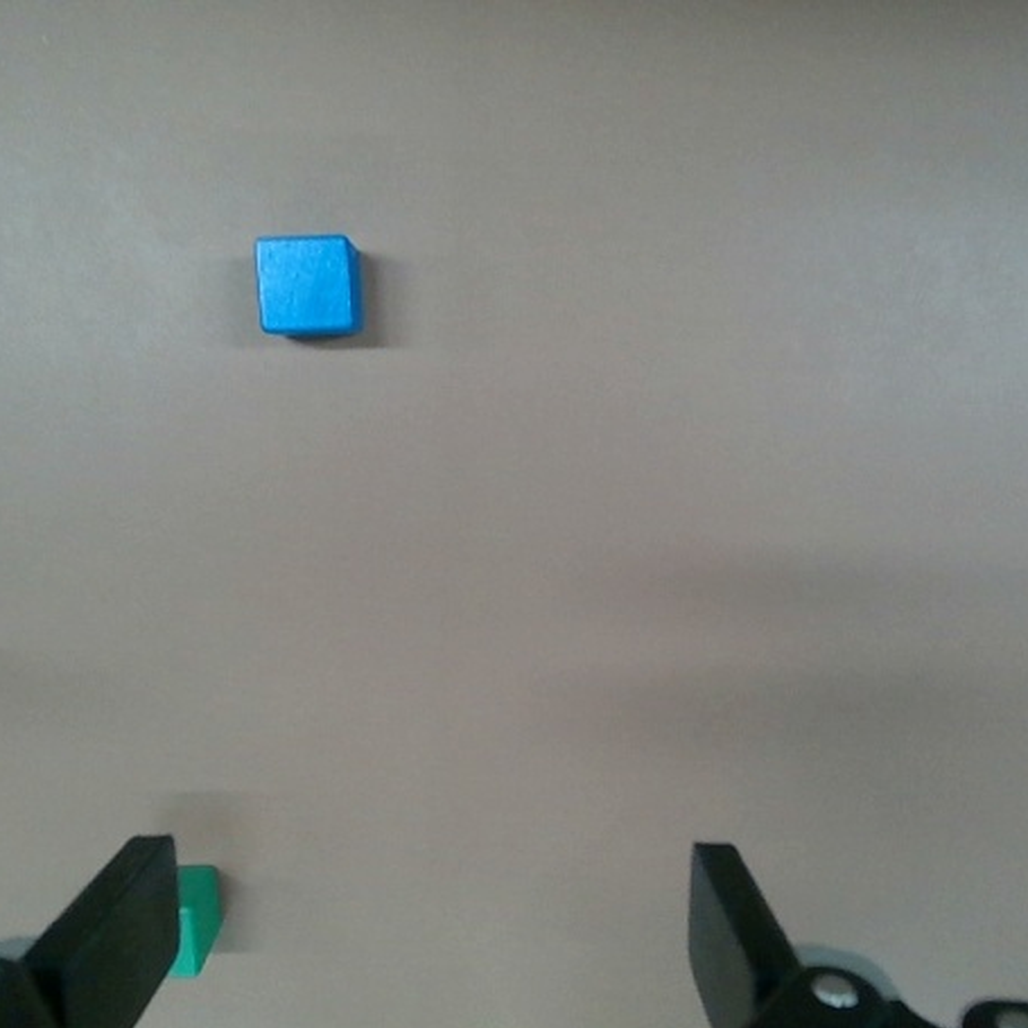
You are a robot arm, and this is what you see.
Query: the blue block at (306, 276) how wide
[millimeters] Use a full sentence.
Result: The true width of the blue block at (306, 276) is 54 mm.
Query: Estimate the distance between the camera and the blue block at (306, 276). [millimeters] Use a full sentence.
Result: As far as I can tell, the blue block at (306, 276) is 463 mm from the camera.
